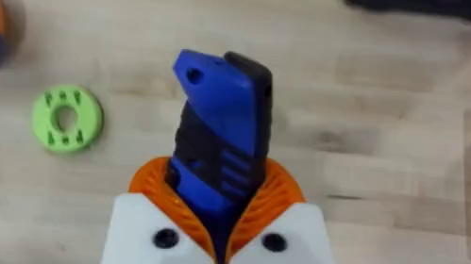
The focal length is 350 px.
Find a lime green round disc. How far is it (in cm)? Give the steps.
Position in the image: (64, 96)
Opposite edges: (33, 118), (102, 118)
Size in the image = 102 - 33 = 69 px
Real size ~ 9.1 cm
Distance from the camera = focal length * real size / size in the image = 350 * 9.1 / 69 = 46.2 cm
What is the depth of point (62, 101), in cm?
45.6
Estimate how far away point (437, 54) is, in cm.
47.2
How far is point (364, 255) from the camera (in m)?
0.47
